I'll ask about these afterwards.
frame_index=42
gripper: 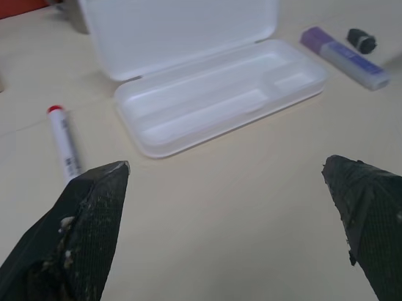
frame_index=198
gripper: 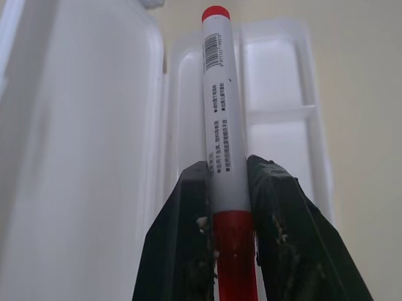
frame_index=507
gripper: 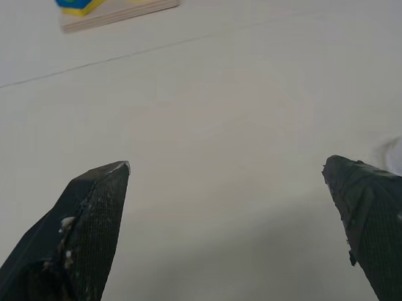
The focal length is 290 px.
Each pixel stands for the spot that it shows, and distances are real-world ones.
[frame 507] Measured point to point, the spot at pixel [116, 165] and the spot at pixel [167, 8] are 28.3 centimetres apart.
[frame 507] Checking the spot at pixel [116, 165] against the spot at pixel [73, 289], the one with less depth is the spot at pixel [73, 289].
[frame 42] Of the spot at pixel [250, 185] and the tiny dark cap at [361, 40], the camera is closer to the spot at pixel [250, 185].
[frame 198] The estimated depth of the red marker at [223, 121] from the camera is 10.1 centimetres.
